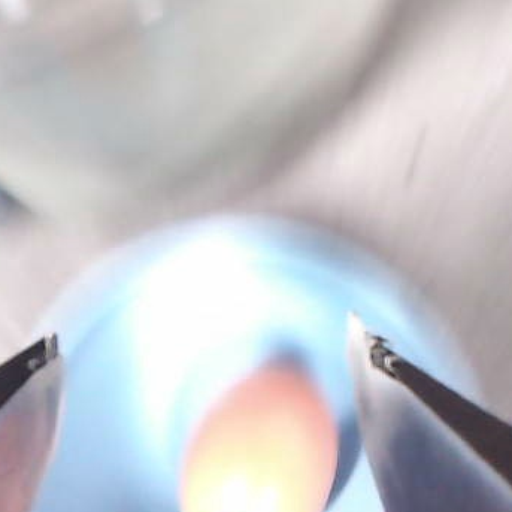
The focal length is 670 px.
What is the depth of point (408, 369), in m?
0.115
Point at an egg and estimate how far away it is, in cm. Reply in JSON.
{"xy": [258, 456], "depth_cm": 17.7}
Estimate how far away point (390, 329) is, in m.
0.177
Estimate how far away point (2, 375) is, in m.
0.109
